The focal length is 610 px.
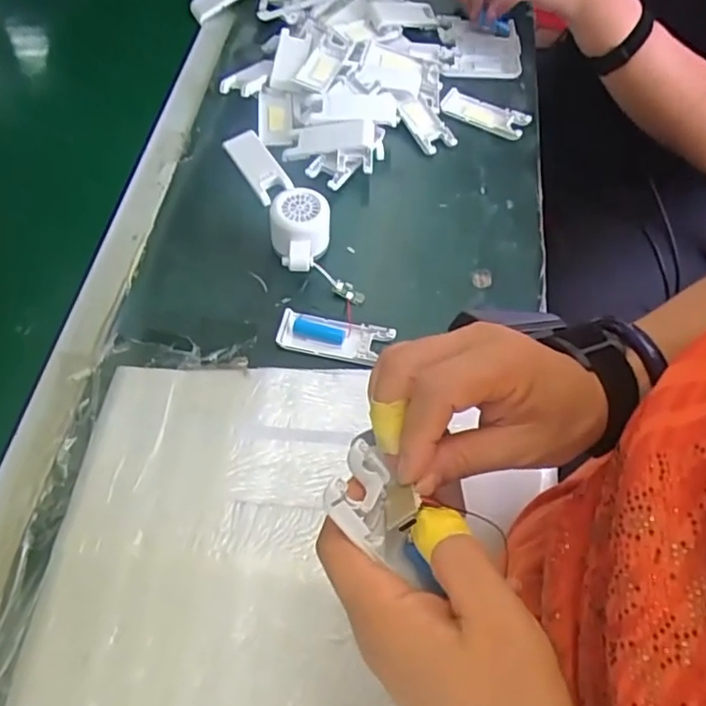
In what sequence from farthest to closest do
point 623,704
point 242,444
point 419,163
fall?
1. point 419,163
2. point 242,444
3. point 623,704

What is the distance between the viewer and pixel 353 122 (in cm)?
67.4

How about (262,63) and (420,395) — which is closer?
(420,395)

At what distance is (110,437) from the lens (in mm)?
504

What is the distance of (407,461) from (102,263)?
45.4 centimetres

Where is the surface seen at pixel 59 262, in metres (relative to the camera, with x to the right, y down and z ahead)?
(-0.772, -0.239, 1.616)

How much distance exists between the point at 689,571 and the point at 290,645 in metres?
0.300

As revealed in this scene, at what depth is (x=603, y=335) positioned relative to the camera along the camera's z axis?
31.5 centimetres

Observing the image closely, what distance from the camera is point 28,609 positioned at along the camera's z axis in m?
0.434

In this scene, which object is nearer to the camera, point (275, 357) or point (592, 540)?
point (592, 540)

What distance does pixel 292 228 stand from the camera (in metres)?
0.581

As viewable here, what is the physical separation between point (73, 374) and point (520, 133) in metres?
0.556

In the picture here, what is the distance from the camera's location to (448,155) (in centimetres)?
70.6

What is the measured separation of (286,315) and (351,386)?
9.8cm

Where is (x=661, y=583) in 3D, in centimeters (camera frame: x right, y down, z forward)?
(10.9, 8.1, 21.6)

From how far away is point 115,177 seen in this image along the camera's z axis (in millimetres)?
1644

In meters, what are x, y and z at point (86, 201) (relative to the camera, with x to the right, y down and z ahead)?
(-0.711, -0.405, 1.640)

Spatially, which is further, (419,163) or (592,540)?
(419,163)

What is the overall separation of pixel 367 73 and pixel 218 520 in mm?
529

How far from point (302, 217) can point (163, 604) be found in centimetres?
35.3

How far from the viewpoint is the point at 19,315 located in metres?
1.534

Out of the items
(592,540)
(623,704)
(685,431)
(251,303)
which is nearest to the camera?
(623,704)

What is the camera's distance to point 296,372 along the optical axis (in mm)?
536
